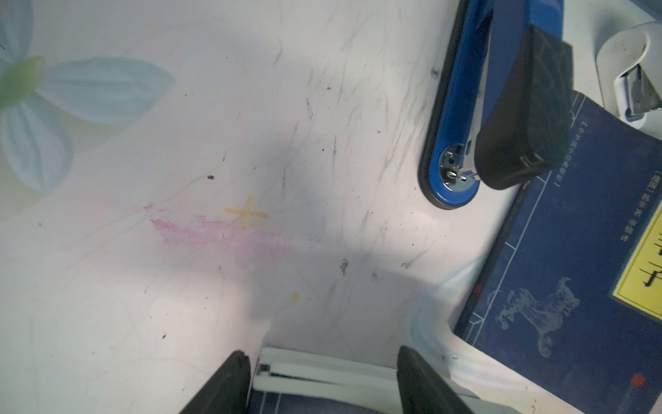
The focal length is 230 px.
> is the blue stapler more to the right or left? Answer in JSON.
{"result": "right"}
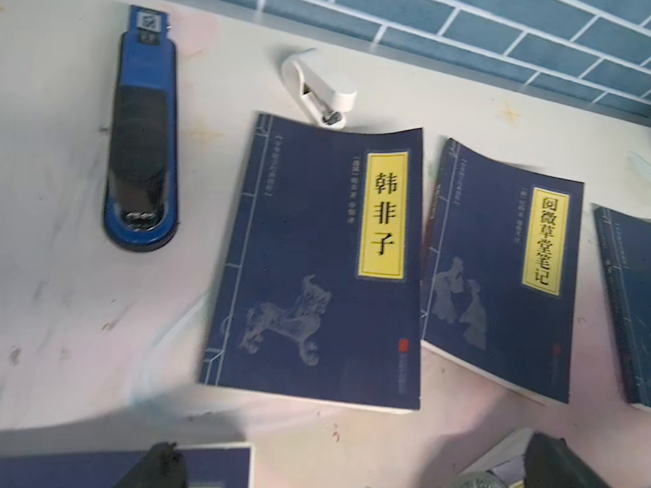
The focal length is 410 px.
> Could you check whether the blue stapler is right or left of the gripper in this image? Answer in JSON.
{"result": "left"}
